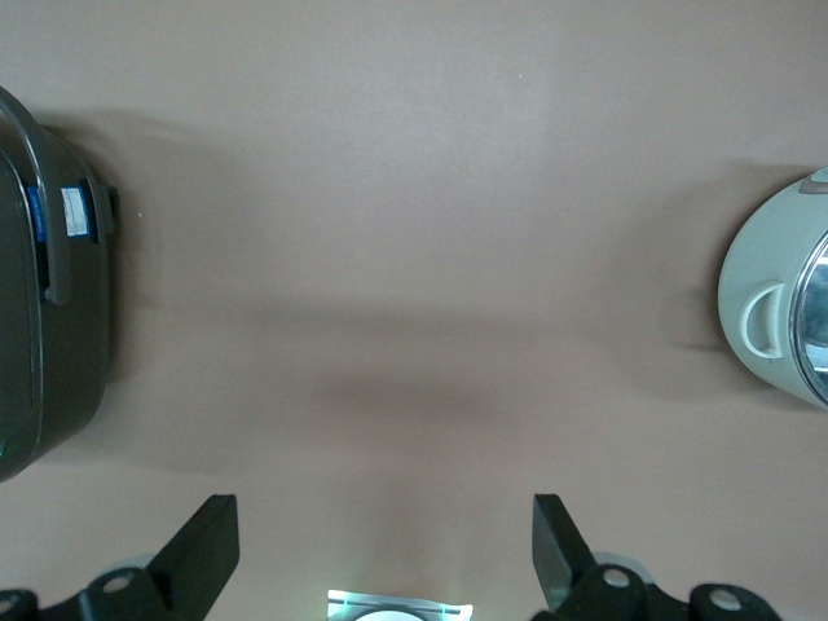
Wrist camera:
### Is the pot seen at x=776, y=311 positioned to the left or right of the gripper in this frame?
right

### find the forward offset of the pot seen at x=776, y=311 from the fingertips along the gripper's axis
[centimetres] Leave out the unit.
29.2

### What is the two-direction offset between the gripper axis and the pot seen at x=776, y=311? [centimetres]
33.5 right; 4.1 up

